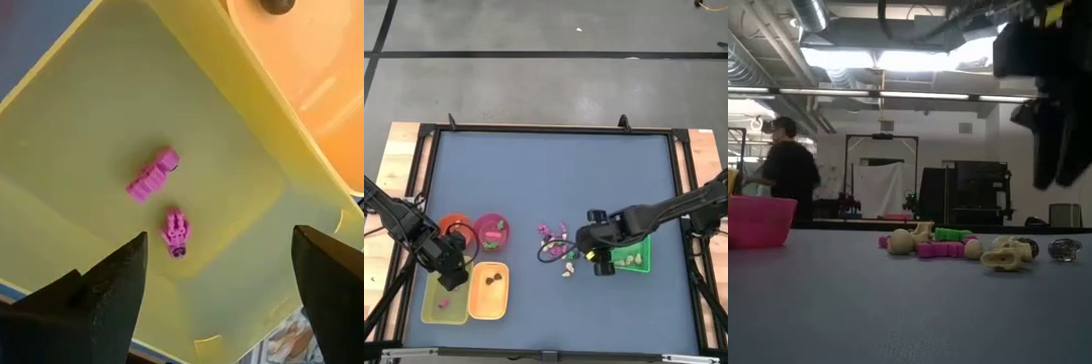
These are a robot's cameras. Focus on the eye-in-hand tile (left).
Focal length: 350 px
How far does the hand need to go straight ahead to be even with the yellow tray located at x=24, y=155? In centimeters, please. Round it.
Still 8 centimeters.
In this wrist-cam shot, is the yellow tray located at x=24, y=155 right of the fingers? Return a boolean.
False
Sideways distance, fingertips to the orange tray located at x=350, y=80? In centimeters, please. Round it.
My estimate is 10 centimeters right.
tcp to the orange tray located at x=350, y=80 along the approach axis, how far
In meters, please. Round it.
Around 0.13 meters forward.
